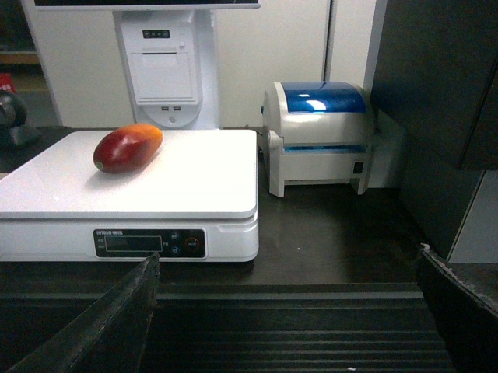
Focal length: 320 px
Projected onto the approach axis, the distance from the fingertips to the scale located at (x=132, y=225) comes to 0.217 m.
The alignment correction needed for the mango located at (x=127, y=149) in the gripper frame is 0.182 m to the left and 0.087 m down.
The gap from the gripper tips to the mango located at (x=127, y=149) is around 0.369 m.
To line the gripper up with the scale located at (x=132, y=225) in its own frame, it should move 0.153 m to the left and 0.144 m down.
